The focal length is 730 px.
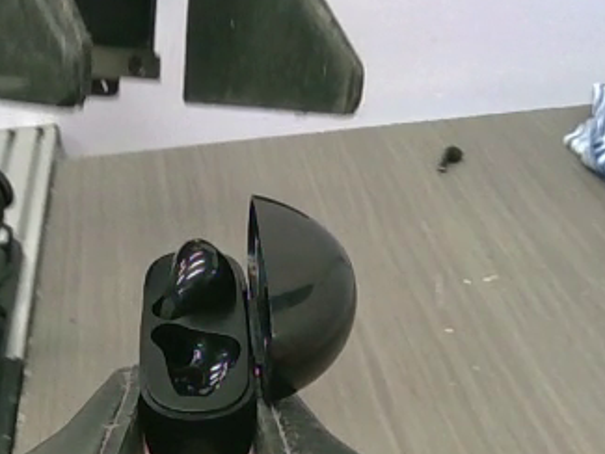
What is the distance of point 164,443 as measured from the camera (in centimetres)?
12.2

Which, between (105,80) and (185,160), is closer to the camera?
(105,80)

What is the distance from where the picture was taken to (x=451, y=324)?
50.7 centimetres

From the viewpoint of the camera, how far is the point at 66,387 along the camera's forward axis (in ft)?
1.49

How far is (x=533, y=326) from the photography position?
1.666ft

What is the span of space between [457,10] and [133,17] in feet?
1.85

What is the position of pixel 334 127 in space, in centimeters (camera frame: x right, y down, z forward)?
(2.9, -9.7, 74.4)

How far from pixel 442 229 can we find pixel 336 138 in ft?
0.56

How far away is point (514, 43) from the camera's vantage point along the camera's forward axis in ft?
2.56

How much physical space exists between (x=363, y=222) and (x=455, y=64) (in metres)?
0.26

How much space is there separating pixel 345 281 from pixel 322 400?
0.34m

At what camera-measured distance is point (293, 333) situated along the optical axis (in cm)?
11.8

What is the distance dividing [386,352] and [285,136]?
0.30 metres

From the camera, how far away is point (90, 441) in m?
0.10

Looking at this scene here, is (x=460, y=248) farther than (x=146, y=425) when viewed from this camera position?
Yes

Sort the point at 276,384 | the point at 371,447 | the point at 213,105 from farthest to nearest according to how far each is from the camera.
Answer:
the point at 371,447, the point at 213,105, the point at 276,384

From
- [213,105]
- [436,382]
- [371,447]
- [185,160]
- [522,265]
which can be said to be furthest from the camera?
[185,160]

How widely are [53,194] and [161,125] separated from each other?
0.15 meters

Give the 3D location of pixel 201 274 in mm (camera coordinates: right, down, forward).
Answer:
(-19, 9, 137)

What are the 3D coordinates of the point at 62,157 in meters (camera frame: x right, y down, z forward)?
(-0.246, -0.072, 0.737)

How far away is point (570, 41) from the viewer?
79.3 cm

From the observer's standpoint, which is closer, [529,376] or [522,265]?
[529,376]

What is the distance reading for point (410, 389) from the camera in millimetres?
458
